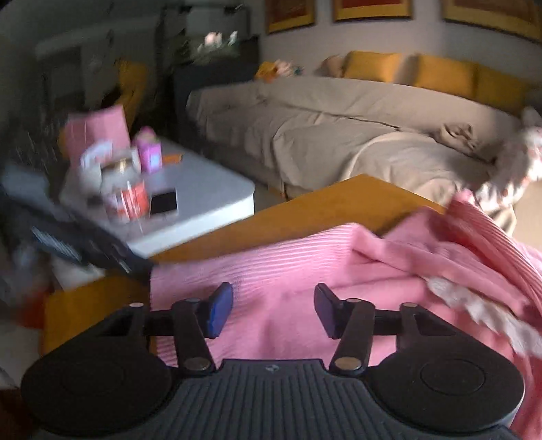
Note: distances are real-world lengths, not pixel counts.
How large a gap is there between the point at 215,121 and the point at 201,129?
0.25 meters

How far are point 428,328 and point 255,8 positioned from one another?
3.19 metres

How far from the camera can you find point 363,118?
57.79 inches

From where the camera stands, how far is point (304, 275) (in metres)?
0.20

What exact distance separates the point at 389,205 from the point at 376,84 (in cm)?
141.0

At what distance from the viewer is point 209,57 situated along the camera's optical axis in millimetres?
2273

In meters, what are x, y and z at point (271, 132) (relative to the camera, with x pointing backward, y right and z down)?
(-1.375, 0.002, -0.488)

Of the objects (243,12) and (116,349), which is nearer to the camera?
(116,349)

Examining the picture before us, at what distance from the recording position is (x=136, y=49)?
3845 millimetres

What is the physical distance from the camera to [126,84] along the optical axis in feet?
5.46

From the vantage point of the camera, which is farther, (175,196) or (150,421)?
(175,196)

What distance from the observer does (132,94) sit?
5.760 feet

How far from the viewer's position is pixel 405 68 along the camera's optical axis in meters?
1.30

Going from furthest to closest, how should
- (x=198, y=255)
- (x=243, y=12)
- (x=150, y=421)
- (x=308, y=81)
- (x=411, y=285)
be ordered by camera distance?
1. (x=243, y=12)
2. (x=308, y=81)
3. (x=198, y=255)
4. (x=411, y=285)
5. (x=150, y=421)

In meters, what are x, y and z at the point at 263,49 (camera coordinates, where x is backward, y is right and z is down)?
(-2.310, -0.085, -1.831)

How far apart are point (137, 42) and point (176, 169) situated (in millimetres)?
5105

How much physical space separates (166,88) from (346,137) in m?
1.95

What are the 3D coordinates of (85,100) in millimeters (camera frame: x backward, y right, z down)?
(-3855, -3808, -2495)

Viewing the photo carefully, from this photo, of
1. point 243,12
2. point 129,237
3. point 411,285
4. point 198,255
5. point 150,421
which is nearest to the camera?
point 150,421

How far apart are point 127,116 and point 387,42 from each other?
6.878 feet

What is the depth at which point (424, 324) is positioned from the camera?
2.82 inches

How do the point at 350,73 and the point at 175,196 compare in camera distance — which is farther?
the point at 350,73

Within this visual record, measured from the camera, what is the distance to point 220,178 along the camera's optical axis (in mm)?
769
